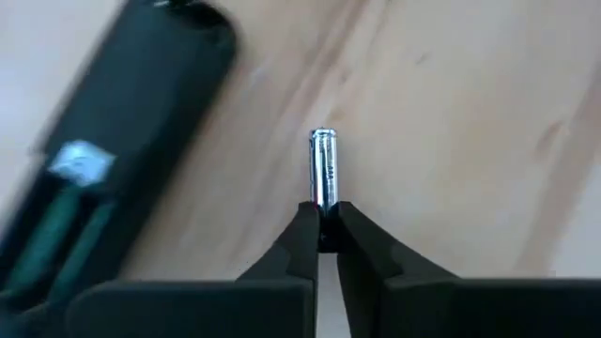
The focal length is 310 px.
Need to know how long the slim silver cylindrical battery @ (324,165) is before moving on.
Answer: I'd say 29 mm.
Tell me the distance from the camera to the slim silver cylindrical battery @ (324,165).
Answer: The depth is 102 mm.
